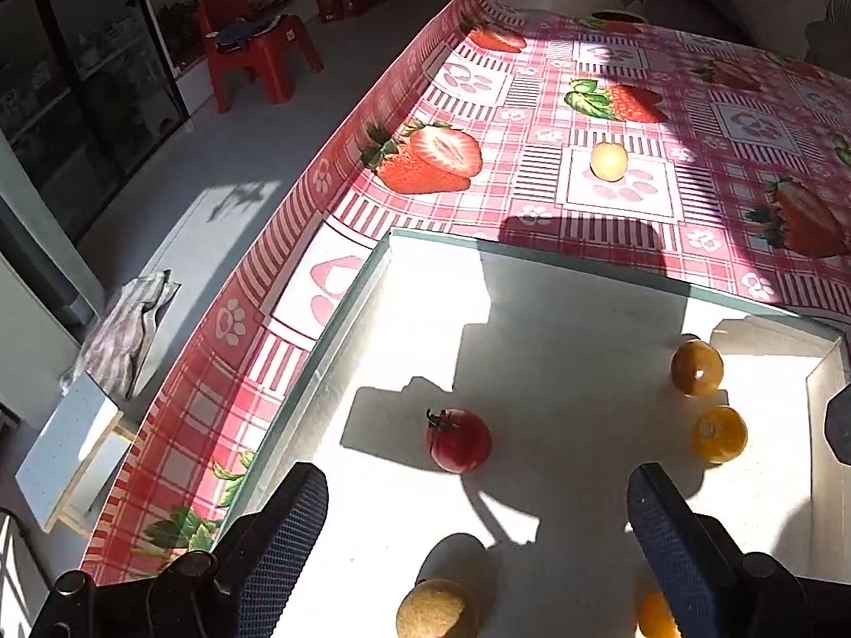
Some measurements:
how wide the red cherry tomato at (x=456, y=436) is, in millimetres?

Approximately 23 mm.

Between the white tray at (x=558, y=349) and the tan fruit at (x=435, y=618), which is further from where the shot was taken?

The white tray, by depth.

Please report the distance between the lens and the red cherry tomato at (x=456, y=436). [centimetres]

I'd estimate 15.6 cm.

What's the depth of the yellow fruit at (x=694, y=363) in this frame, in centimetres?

I'd say 17.0 cm.

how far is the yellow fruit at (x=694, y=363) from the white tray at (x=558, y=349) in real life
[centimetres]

Looks like 5.7 cm.

